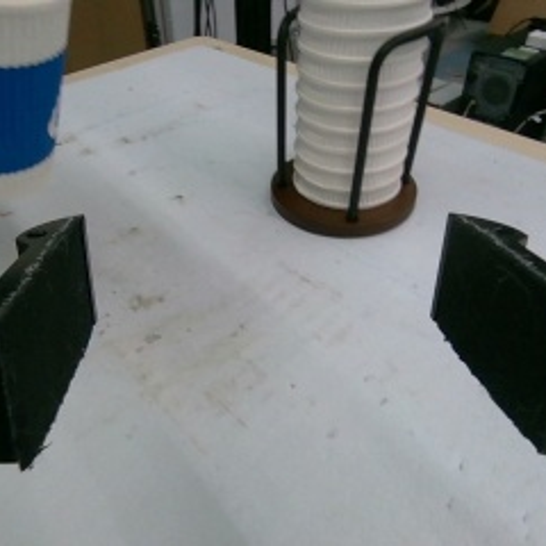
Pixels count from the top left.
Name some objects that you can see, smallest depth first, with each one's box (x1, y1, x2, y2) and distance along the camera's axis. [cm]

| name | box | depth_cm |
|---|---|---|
| white cup | [298, 11, 432, 59] | 27.1 |
| white cup | [298, 41, 428, 86] | 28.3 |
| white cup | [296, 73, 421, 109] | 29.2 |
| white cup | [296, 86, 419, 132] | 31.4 |
| white cup | [296, 109, 416, 148] | 31.5 |
| white cup | [293, 134, 407, 173] | 32.4 |
| white cup | [293, 157, 403, 209] | 33.4 |
| black metal cup holder | [271, 9, 446, 237] | 33.8 |

